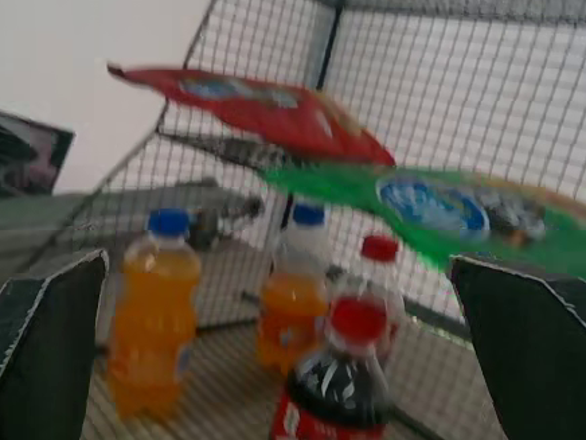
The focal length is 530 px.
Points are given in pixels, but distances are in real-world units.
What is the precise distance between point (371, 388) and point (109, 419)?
0.204 meters

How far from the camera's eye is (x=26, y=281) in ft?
0.239

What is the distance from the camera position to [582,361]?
0.073m

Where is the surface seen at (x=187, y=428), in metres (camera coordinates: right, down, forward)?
(-0.080, 0.157, 0.399)

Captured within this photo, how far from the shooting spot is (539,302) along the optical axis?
0.080 metres

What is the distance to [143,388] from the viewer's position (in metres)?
0.384

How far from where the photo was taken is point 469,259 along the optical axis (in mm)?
99

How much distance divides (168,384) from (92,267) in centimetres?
32.6

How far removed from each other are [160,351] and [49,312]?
0.319 m

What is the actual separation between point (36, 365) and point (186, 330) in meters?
0.331

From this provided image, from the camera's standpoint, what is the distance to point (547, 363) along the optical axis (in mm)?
79

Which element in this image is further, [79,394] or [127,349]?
[127,349]

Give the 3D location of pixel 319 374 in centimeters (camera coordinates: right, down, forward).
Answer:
(1.4, 8.8, 30.8)

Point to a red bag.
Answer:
[246, 108]

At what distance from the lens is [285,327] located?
17.91 inches

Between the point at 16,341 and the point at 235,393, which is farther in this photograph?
the point at 235,393

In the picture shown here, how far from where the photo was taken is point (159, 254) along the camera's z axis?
1.182 ft
